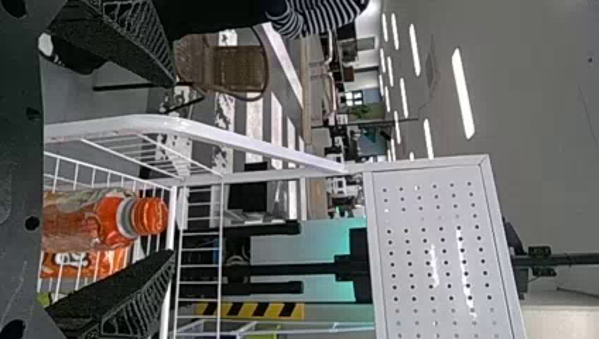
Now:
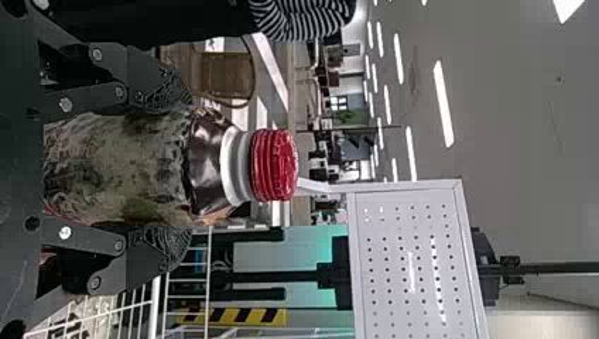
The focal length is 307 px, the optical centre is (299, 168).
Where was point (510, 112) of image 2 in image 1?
[535, 99]
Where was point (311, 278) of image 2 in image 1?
[328, 271]
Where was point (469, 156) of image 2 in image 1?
[491, 146]
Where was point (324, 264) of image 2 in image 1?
[341, 257]
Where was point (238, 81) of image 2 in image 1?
[250, 74]
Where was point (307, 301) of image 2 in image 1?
[324, 295]
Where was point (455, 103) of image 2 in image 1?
[475, 93]
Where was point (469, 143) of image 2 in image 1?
[492, 134]
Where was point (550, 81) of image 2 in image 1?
[580, 63]
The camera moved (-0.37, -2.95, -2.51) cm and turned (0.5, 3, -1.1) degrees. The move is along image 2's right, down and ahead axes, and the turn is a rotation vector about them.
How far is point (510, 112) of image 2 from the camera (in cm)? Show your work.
Same point in image 1: (535, 99)
Lens distortion: small
Corrected for the turn = (535, 99) rotated by (-0.5, -3, 1.1) degrees = (511, 109)
Shift in y = 109 - 112 = -3 px, too small to triangulate
Depth by eye ~ 278.3 cm
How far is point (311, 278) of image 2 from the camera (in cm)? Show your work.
Same point in image 1: (328, 271)
Lens distortion: small
Corrected for the turn = (328, 271) rotated by (-0.5, -3, 1.1) degrees = (310, 274)
Shift in y = 274 - 278 = -4 px, too small to triangulate
Depth by eye ~ 135.4 cm
